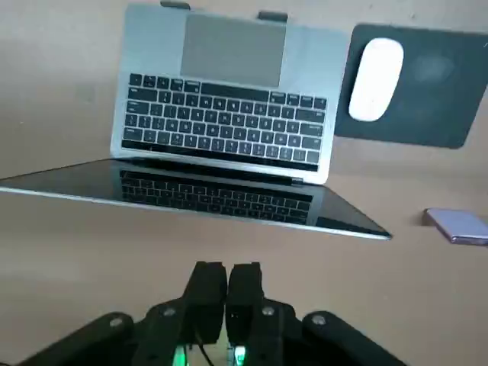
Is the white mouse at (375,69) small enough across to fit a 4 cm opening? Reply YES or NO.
NO
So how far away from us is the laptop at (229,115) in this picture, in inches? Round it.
Approximately 16 in
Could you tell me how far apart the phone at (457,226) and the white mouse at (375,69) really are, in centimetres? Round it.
Approximately 28 cm
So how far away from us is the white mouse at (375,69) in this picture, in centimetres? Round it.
Approximately 41 cm
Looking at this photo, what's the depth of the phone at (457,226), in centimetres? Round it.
Approximately 46 cm
